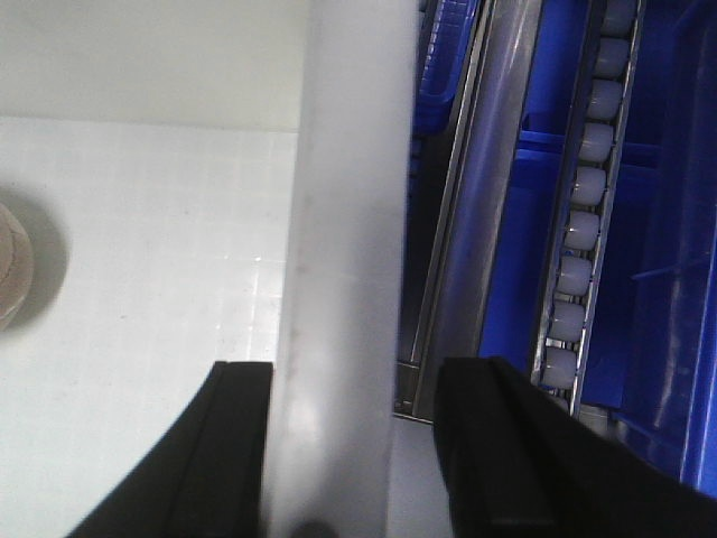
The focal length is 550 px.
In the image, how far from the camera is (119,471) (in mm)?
297

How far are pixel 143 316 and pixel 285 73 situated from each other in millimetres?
156

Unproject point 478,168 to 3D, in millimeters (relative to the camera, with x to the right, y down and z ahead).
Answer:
(86, -60, 401)

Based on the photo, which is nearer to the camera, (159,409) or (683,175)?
(159,409)

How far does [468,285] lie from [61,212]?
253mm

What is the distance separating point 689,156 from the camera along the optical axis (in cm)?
34.9

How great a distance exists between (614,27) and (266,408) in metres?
0.471

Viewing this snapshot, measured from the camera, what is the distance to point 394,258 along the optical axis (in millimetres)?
88

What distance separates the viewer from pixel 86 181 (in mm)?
319

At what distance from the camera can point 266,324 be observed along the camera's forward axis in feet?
0.988

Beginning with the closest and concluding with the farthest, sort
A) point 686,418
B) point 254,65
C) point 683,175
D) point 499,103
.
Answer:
point 254,65
point 686,418
point 683,175
point 499,103

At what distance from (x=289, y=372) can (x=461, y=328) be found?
29.7cm

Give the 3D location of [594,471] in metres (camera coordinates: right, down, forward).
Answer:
(0.032, 0.030, 0.077)

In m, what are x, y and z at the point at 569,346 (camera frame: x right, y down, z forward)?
(0.160, 0.072, 0.427)

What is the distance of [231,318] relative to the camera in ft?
0.994

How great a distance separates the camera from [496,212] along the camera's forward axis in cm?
39.6

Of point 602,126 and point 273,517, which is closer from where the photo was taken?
point 273,517

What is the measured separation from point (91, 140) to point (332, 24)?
0.271m

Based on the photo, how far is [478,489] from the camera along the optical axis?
0.269 feet

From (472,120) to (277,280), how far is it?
0.202 m

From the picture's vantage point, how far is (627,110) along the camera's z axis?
16.93 inches

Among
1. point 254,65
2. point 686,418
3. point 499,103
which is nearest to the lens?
point 254,65

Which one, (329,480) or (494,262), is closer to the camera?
(329,480)
